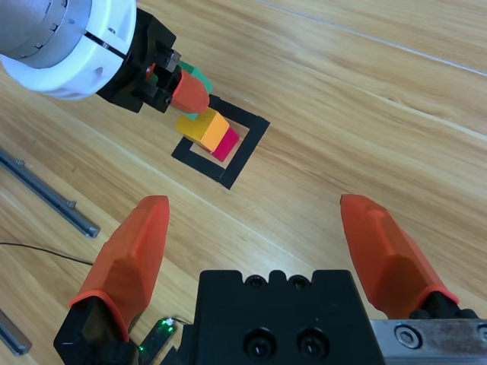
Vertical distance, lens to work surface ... 14 inches
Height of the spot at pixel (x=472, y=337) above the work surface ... 10 inches
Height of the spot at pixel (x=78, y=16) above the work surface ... 10 inches
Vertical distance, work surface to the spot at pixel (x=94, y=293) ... 11 inches
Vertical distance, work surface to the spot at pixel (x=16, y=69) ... 10 inches
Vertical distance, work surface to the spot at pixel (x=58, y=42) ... 10 inches
